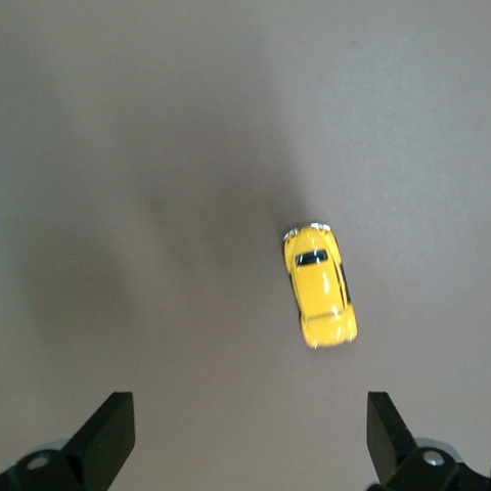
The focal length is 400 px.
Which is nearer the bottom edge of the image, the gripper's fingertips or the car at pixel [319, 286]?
the gripper's fingertips
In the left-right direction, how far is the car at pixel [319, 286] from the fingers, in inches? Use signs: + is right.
1.8
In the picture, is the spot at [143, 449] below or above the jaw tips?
below
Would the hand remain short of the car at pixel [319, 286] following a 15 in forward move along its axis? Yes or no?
no
